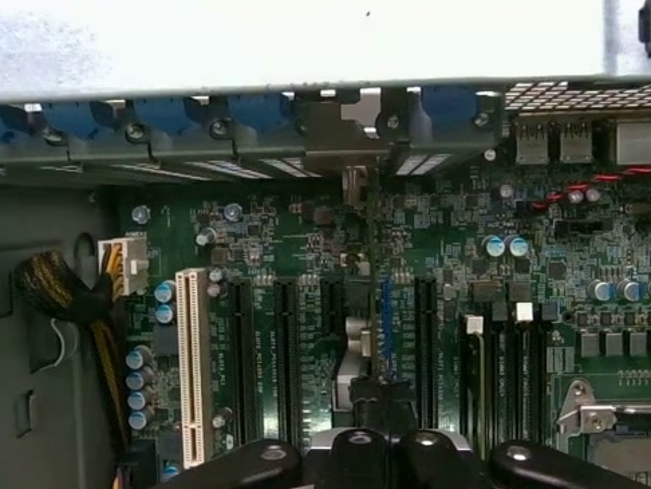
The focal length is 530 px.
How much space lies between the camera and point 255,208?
0.773 feet

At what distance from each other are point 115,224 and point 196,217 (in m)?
0.037

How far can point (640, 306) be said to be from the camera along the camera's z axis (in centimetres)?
22.3

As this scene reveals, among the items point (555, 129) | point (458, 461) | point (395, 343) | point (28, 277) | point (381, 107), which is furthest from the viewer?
point (395, 343)

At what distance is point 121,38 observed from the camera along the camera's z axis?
0.273ft

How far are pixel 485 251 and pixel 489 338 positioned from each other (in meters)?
0.037

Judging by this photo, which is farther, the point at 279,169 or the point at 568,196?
the point at 568,196

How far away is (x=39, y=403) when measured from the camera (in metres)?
0.196

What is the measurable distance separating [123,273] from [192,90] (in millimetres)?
151

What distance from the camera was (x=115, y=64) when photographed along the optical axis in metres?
0.084

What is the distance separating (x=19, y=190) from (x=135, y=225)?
2.37 inches

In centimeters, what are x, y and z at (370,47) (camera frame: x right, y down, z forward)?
(0.7, -3.1, 8.1)

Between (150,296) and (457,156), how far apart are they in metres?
0.159

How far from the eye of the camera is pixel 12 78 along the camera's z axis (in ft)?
0.280

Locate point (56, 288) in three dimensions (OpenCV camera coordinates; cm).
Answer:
(-8.7, 1.4, 17.5)

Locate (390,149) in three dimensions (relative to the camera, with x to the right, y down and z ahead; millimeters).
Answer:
(16, -23, 127)

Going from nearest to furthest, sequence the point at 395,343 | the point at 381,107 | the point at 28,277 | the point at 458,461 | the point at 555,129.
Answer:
the point at 458,461, the point at 381,107, the point at 28,277, the point at 555,129, the point at 395,343

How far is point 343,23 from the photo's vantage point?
0.081 meters

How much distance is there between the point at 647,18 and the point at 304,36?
0.174 feet

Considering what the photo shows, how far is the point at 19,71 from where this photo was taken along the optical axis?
3.35 inches

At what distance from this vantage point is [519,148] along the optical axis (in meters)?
0.209

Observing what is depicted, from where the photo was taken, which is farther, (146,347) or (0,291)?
(146,347)
